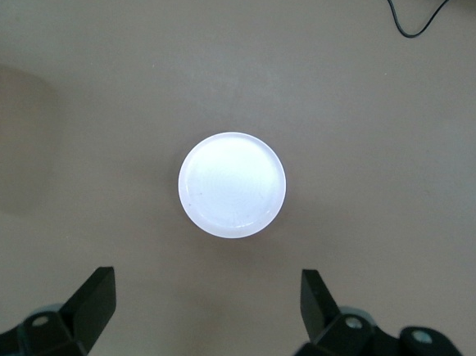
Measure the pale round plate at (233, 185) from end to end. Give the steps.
Physical size ~ 18.6 cm
Opposite edges: (179, 185), (285, 185)
Size in the image = 285 - 179 = 106 px
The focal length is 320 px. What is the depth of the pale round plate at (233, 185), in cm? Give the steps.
Depth = focal length * physical size / size in the image = 320 * 18.6 / 106 = 56.2 cm
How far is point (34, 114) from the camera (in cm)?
56.1
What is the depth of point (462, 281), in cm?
57.4
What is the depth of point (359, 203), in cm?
56.4
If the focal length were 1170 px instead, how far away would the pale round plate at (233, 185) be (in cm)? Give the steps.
Depth = focal length * physical size / size in the image = 1170 * 18.6 / 106 = 205.3 cm
